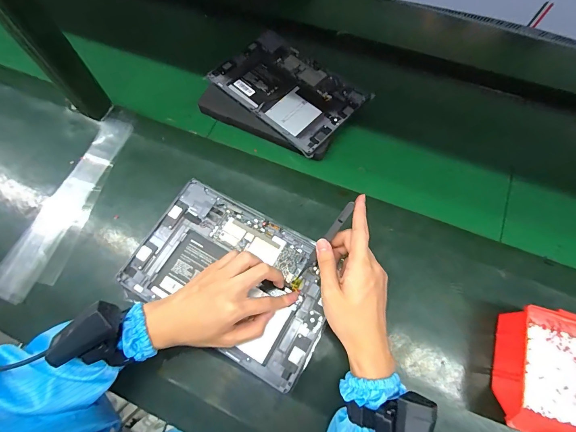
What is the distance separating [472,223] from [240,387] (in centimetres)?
41.8

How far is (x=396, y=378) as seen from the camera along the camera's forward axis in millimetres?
324

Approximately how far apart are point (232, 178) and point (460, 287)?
37.4cm

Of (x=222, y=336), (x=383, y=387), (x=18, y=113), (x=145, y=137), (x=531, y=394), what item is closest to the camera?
(x=383, y=387)

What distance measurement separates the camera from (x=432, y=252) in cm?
44.4

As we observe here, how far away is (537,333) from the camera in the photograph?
40.0cm

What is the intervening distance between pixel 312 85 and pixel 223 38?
13.81 inches

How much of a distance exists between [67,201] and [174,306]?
317 mm

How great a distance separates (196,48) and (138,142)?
14.86 inches

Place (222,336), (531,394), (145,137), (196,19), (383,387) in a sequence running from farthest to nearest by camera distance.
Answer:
(196,19), (145,137), (531,394), (222,336), (383,387)

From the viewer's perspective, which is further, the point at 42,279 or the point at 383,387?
the point at 42,279

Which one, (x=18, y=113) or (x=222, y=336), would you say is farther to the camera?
(x=18, y=113)

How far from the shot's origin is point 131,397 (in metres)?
0.391

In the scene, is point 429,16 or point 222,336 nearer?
point 222,336

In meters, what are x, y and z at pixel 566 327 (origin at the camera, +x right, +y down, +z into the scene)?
(0.358, 0.143, 0.395)

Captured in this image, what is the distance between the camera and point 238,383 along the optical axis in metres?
0.404

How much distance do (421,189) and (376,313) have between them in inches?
10.72

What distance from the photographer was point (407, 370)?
0.386 m

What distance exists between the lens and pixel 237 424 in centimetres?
38.8

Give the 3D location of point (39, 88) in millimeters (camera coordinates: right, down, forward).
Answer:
(-505, -260, 624)

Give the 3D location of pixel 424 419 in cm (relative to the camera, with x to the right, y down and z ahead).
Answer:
(12.2, 18.2, 27.5)

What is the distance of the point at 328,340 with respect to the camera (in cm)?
39.6

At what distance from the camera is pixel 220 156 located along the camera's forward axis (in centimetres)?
52.5
